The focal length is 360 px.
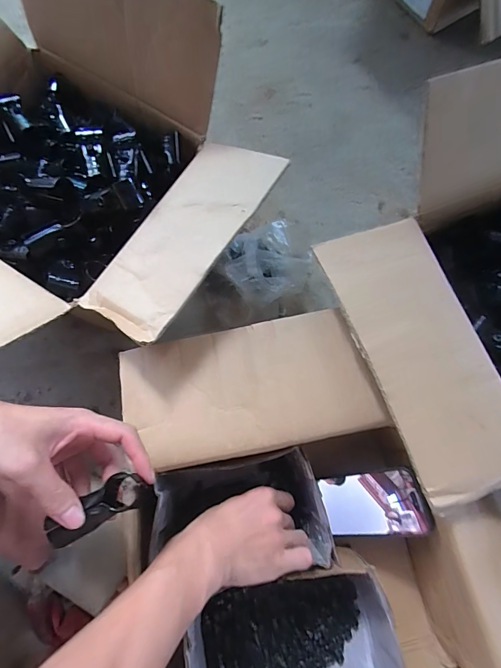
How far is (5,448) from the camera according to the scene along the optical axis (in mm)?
268

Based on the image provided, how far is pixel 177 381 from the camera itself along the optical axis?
39.8 centimetres

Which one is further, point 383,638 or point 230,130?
point 230,130

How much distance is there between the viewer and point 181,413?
383 millimetres

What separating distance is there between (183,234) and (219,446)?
0.24 m

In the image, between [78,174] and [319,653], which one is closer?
[319,653]

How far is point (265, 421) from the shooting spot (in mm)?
376

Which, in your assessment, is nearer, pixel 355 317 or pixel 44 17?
pixel 355 317

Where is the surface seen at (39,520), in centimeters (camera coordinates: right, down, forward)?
(-23.4, 20.6, 39.4)

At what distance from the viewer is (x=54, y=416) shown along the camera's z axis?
0.30 metres

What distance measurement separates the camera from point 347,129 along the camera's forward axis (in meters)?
0.63

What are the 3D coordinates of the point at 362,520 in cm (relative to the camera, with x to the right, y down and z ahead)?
(13.3, 22.1, 42.3)

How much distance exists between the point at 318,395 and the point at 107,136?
0.43m

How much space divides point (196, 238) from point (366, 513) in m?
0.38

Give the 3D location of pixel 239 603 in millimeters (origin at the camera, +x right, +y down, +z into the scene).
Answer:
(-13, 322, 426)

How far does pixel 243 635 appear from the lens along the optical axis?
0.43 meters

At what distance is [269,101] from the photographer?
647 millimetres

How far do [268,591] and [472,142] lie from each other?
56.3cm

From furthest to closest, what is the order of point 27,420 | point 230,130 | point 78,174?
point 230,130 → point 78,174 → point 27,420

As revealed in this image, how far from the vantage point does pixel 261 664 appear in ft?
1.39

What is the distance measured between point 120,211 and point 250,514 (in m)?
0.39

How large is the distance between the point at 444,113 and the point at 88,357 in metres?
0.56

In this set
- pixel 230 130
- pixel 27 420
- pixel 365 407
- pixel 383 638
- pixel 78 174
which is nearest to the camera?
pixel 27 420
